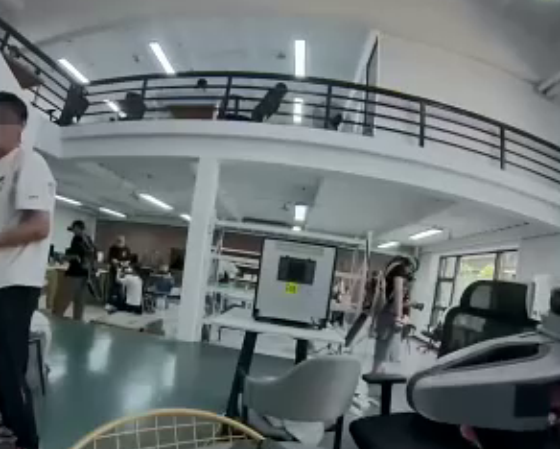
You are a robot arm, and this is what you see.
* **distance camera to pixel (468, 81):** 3.91 m
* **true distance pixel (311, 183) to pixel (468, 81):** 2.83 m
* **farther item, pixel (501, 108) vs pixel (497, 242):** pixel (497, 242)
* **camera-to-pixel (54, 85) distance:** 3.85 m
